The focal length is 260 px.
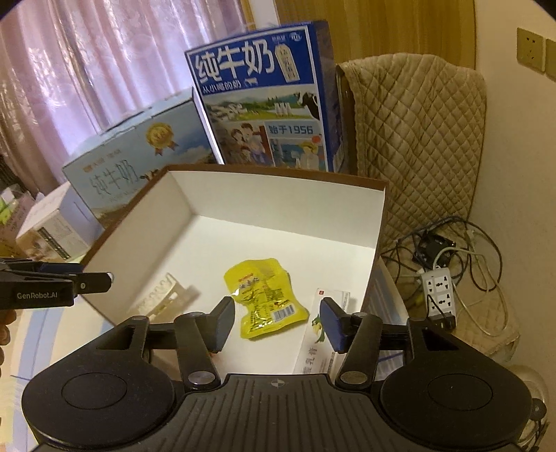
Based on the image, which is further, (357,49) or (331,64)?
(357,49)

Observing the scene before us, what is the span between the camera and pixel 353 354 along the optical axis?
0.068 m

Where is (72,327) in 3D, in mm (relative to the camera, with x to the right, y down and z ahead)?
(-382, 161, 351)

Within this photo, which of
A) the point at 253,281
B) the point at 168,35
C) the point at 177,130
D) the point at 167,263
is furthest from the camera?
the point at 168,35

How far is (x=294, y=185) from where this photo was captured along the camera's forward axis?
12.42 inches

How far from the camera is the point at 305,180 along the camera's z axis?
30.2 cm

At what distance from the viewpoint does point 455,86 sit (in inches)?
16.16

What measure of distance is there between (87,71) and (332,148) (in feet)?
4.390

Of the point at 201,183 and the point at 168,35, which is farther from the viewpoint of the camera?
the point at 168,35

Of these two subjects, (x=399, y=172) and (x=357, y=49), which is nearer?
(x=357, y=49)

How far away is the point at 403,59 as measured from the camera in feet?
1.269

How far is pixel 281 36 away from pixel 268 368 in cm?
41.8

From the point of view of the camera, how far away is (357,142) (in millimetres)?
483

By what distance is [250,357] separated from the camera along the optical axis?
0.278 metres

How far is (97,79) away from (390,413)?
5.029 feet

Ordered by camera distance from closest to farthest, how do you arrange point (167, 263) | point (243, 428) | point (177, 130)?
point (243, 428) < point (177, 130) < point (167, 263)

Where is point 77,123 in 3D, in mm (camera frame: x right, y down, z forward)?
(-1135, -660, 1029)

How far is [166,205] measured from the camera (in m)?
0.407

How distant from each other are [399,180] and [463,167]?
22.0 cm

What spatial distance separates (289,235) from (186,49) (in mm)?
1148

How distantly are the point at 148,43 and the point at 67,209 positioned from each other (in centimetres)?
102.6

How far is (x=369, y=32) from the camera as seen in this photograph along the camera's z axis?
1.206 ft

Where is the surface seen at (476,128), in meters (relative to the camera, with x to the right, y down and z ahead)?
(0.509, -0.288, 0.477)
